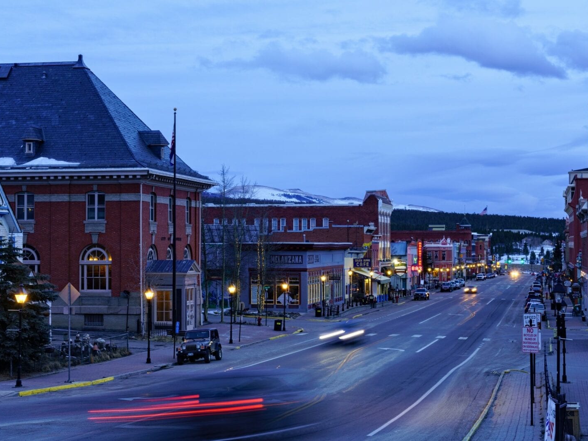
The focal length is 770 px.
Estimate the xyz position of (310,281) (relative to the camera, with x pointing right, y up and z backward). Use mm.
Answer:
(1502, -5704, -72242)

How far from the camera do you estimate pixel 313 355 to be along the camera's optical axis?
3878cm

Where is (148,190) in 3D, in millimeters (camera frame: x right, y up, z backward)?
(-9331, 1929, -49626)

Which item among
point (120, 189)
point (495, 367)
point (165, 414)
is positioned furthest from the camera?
point (120, 189)

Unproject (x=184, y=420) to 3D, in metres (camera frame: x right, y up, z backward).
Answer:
(-2.98, -5.44, -21.05)

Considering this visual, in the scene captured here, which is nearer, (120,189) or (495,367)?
(495,367)

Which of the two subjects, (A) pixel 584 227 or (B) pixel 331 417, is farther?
(A) pixel 584 227

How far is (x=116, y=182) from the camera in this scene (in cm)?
4867

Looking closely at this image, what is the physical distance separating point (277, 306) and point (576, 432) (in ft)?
181

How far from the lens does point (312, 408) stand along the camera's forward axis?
23.6 m

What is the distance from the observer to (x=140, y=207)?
48.7 m

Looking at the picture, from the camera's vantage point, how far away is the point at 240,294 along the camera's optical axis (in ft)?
238

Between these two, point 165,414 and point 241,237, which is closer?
point 165,414

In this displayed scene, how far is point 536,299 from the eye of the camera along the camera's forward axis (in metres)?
70.4

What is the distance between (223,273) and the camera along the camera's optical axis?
61.8 m

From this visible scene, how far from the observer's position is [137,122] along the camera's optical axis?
5461 cm

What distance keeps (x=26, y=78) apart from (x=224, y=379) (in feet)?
107

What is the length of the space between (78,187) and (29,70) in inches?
424

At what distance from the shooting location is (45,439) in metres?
18.2

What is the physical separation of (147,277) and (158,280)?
86cm

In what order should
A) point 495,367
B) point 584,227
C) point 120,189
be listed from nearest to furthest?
point 495,367, point 120,189, point 584,227

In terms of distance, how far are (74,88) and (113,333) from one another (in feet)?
56.4

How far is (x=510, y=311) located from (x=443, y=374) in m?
42.9
